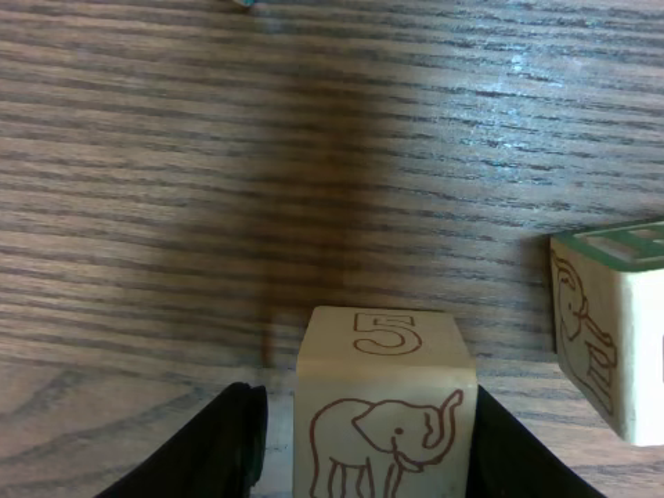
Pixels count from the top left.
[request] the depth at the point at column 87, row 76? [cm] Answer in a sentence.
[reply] The range from the camera to the point at column 87, row 76 is 10.0 centimeters.
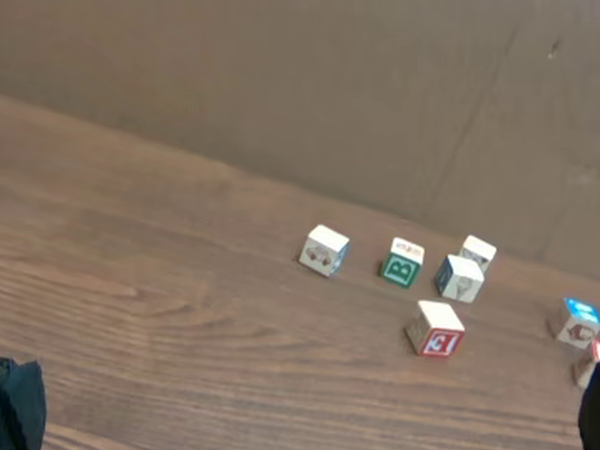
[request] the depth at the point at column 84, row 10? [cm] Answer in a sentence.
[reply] The range from the camera to the point at column 84, row 10 is 58.4 centimeters.
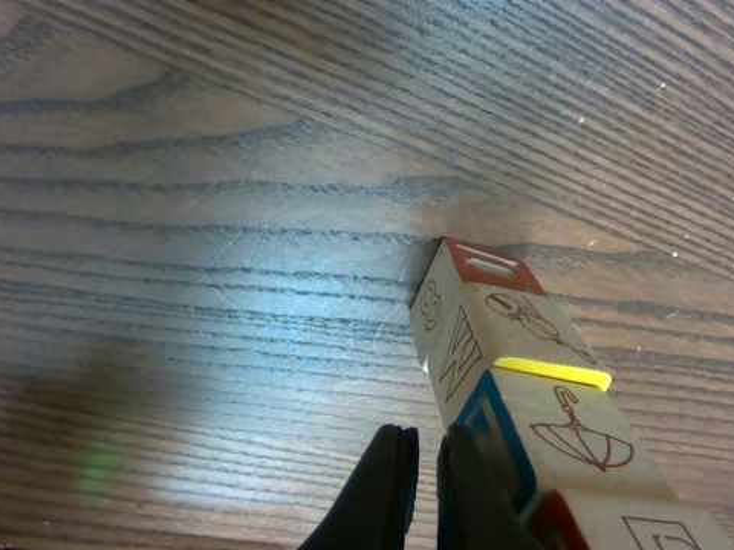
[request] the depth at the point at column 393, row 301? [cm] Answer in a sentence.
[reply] The range from the camera to the point at column 393, row 301 is 16.5 centimeters.
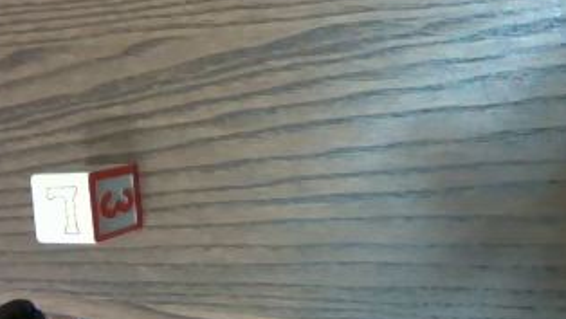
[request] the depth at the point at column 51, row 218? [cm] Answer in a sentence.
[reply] The range from the camera to the point at column 51, row 218 is 25.7 centimeters.
